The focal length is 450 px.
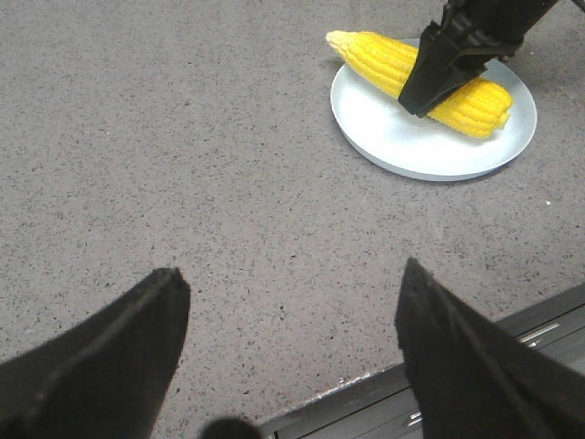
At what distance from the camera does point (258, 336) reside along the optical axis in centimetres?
30.3

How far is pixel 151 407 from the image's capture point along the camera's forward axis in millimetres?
96

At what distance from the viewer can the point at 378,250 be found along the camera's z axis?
13.44 inches

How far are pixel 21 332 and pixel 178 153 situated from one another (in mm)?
183

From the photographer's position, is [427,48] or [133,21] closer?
[427,48]

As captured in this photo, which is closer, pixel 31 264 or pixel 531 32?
pixel 31 264

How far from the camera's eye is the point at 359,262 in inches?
13.22

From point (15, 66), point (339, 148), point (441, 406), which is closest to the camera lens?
point (441, 406)

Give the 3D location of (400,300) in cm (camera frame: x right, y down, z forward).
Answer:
(2.8, 2.6, 11.5)

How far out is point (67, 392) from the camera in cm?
6.9

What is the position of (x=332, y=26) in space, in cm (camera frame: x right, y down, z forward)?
(4.5, -19.8, 51.8)

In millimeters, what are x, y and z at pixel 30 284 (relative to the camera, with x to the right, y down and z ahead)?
(-191, 62, 328)

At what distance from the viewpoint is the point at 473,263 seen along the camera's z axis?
334 mm

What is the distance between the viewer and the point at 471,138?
404 mm

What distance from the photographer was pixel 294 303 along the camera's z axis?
31.7 centimetres

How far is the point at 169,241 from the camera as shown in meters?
0.35

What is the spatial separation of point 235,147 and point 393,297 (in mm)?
191

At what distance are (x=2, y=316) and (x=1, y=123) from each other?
0.671 ft

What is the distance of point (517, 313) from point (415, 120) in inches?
7.51

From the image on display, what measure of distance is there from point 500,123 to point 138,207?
1.005ft

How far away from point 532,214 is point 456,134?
0.312 ft

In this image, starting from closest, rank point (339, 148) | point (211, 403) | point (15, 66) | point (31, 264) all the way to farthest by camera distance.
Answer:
1. point (211, 403)
2. point (31, 264)
3. point (339, 148)
4. point (15, 66)
